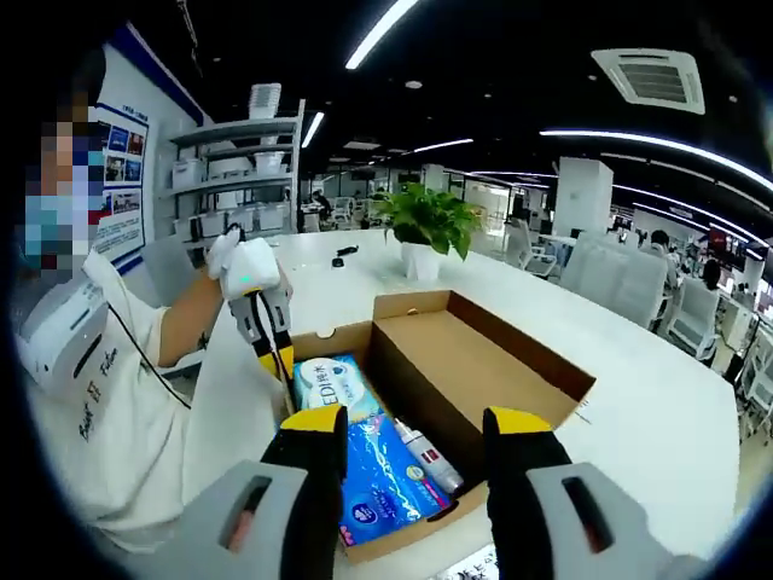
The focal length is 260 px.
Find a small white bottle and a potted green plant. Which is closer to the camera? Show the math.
Small white bottle: pixel (423, 450), depth ≈ 24.4 cm
Potted green plant: pixel (430, 222), depth ≈ 76.4 cm
Compare the depths: 24.4 < 76.4
Closer to the camera: small white bottle
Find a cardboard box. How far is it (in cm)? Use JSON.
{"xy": [439, 359], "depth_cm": 31.6}
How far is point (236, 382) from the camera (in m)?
0.34
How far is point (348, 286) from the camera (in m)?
0.78
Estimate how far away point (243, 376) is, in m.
0.36
